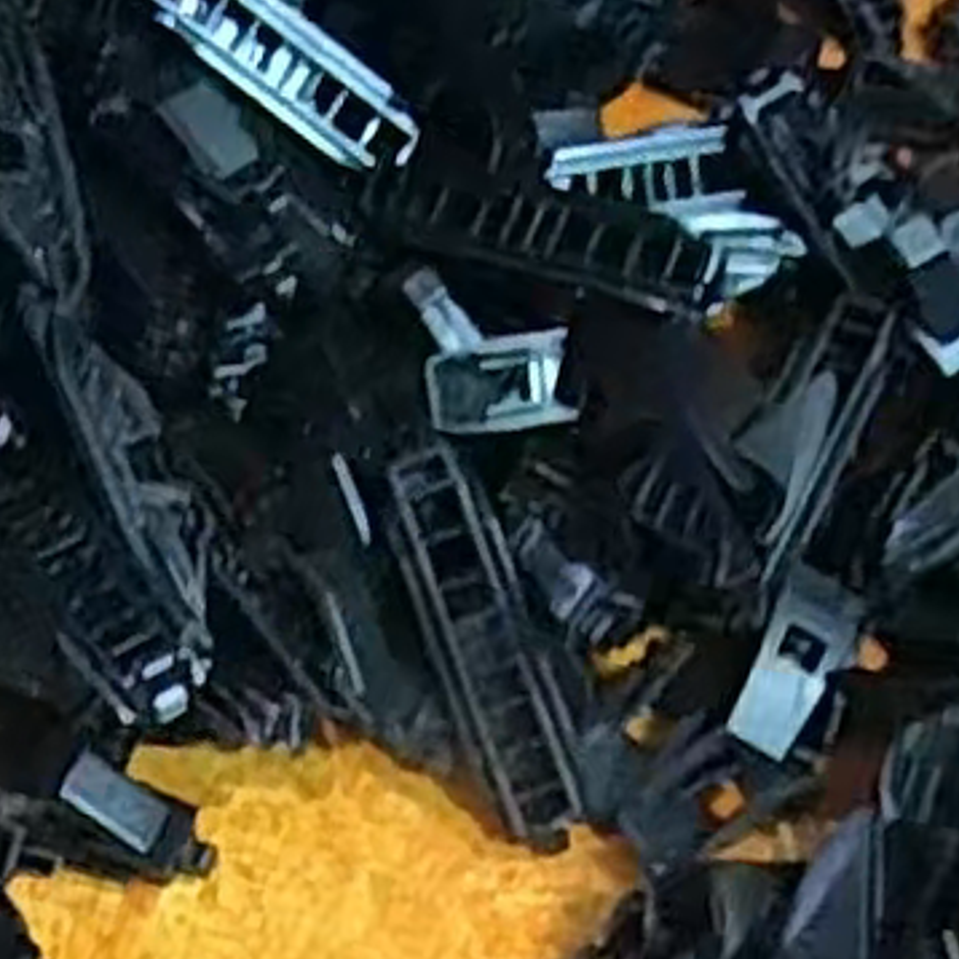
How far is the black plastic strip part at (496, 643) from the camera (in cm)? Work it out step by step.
Opposite edges: (409, 451), (560, 843)
True span ≈ 7.9 cm
Apparent span = √((560 - 409)² + (843 - 451)²) = 420 px
Focal length ≈ 1760 px
Distance = focal length × true span / apparent span = 1760 × 7.9 / 420 = 33.1 cm
